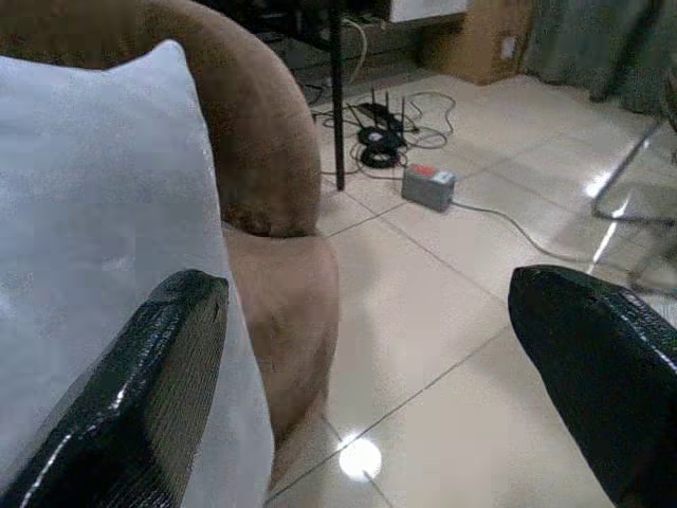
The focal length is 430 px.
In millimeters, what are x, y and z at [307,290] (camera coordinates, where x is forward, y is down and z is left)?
(590, 56, 41)

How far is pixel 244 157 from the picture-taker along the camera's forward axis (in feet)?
1.974

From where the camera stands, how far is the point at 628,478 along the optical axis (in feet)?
0.226

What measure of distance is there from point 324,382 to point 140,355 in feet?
1.953

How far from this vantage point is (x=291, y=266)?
62.1 cm

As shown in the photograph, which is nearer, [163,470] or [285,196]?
[163,470]

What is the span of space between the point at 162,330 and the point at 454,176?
4.551 feet

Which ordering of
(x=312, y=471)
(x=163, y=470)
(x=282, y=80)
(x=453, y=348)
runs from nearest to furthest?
(x=163, y=470) → (x=282, y=80) → (x=312, y=471) → (x=453, y=348)

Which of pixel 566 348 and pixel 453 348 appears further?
pixel 453 348

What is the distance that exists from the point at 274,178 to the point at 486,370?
633 mm

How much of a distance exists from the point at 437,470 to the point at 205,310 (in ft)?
2.659

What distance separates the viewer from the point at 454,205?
1.433m

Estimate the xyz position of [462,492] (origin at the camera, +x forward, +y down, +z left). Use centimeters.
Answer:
(74.2, 41.9, -21.6)

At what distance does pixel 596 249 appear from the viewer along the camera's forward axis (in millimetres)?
1266

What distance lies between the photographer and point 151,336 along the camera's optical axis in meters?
0.069

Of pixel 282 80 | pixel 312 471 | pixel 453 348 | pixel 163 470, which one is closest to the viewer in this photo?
pixel 163 470

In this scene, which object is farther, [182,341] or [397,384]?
[397,384]

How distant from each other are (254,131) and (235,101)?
0.162 feet

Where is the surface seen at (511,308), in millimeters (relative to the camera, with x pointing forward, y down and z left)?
(106, 15, -43)

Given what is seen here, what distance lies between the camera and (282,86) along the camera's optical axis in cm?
60.0

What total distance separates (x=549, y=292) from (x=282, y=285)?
0.506 meters

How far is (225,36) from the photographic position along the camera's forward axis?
1.985 ft

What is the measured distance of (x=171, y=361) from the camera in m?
0.068
